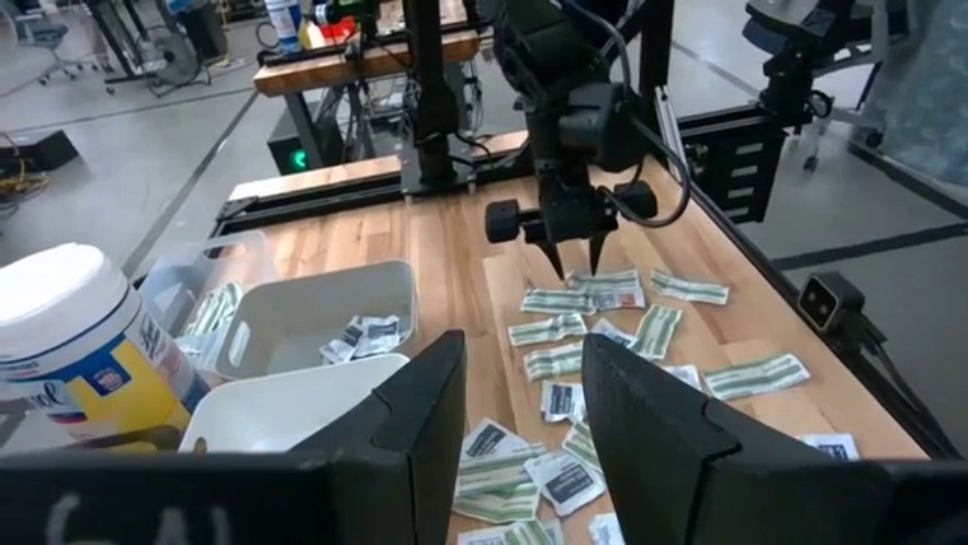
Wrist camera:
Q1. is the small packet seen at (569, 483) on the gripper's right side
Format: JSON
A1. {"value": true}

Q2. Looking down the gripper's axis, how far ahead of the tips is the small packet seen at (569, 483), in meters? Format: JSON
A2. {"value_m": 0.224}

